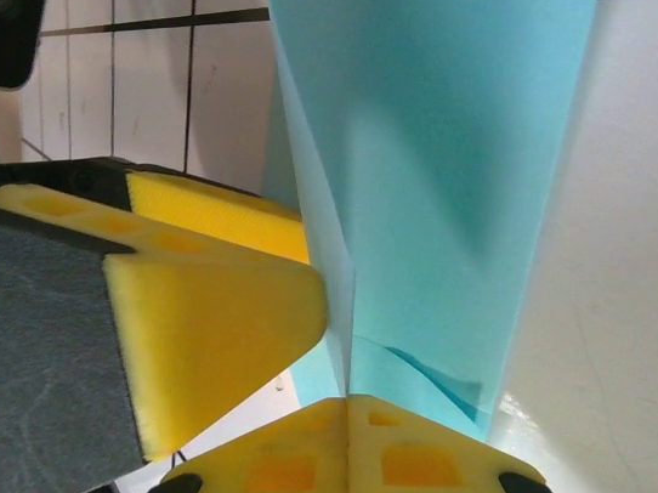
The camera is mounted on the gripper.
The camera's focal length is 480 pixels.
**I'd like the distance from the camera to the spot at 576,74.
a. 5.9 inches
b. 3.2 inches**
b

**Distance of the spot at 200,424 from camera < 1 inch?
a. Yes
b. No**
b

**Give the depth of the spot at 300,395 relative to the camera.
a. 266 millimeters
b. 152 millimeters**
b

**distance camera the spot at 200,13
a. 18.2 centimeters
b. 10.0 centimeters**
a

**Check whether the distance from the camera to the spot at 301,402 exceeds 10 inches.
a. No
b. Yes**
a

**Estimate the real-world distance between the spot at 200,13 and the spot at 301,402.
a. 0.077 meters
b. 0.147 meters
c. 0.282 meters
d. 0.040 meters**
b

